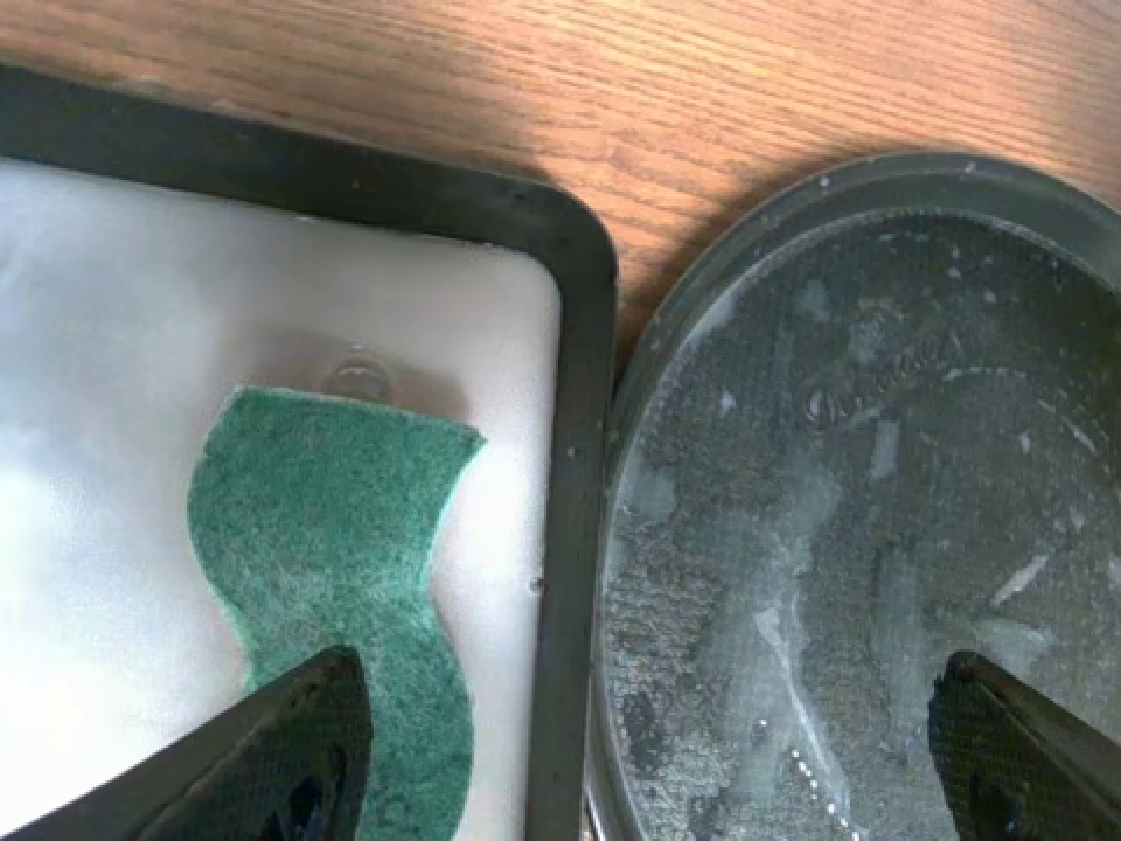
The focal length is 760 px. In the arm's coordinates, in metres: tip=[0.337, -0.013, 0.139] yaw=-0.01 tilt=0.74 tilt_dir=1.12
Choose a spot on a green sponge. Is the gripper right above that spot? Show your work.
Green sponge: pixel (328, 470)
Spot straight below the gripper: (474, 623)
Error right in the image ≈ -0.042 m
Error up in the image ≈ 0.039 m
Image right, in the arm's axes = (cos(yaw), sin(yaw)) = (cos(-0.01), sin(-0.01)) = (1.000, -0.010)
Image up, in the arm's axes = (-sin(yaw), cos(yaw)) = (0.010, 1.000)
Move = error right * image right + error up * image up = -0.042 * (1.000, -0.010) + 0.039 * (0.010, 1.000) = (-0.042, 0.039) m
Goal = tip + move = (0.337, -0.013) + (-0.042, 0.039) = (0.295, 0.026) m
Length of the move = sqrt((-0.042)^2 + 0.039^2) = 0.057 m
Lined up (within 0.02 m)? 0.057 >= 0.02, so no
